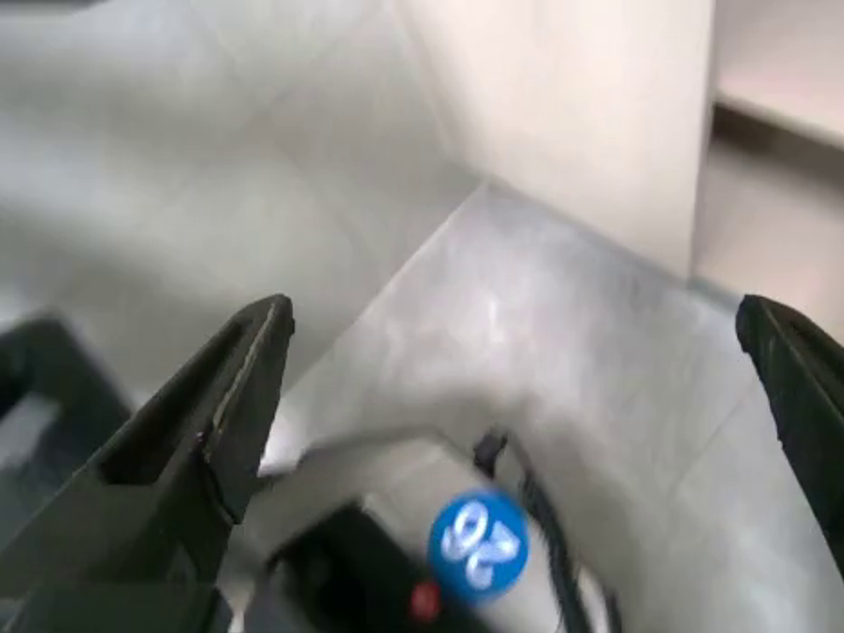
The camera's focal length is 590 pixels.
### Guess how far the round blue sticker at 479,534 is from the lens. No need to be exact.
22 in

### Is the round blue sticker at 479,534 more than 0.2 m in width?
No

